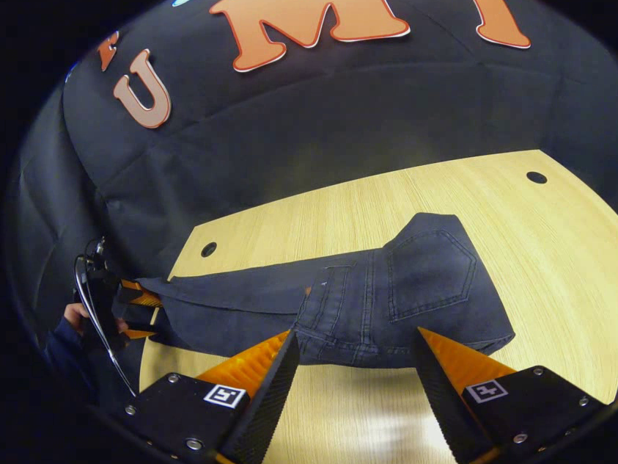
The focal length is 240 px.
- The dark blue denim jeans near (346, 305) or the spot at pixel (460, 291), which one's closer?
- The spot at pixel (460, 291) sits closer.
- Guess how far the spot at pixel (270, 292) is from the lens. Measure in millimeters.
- It's roughly 399 mm from the lens.
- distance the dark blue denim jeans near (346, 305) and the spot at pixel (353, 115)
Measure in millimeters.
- About 443 mm.
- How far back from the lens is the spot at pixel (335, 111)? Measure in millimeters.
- Looks like 459 mm.
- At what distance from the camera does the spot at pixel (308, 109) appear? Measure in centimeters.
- Estimated at 46.2 cm.
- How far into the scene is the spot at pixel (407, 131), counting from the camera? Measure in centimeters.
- About 47.0 cm.
